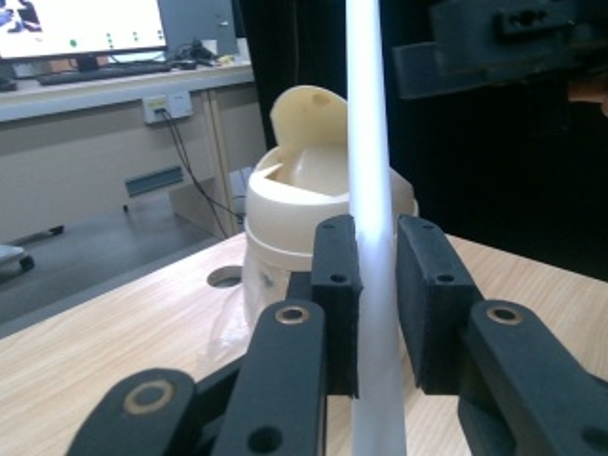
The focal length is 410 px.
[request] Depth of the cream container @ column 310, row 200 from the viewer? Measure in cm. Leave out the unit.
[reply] 27.3
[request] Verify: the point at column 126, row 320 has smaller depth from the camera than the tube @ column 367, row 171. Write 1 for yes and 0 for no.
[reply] 0
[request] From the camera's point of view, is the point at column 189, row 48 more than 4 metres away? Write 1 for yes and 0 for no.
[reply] 0
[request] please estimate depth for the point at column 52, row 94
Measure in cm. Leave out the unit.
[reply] 127.0
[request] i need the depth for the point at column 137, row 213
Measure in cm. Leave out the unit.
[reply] 219.3
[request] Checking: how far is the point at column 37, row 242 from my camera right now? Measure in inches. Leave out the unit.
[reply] 77.4
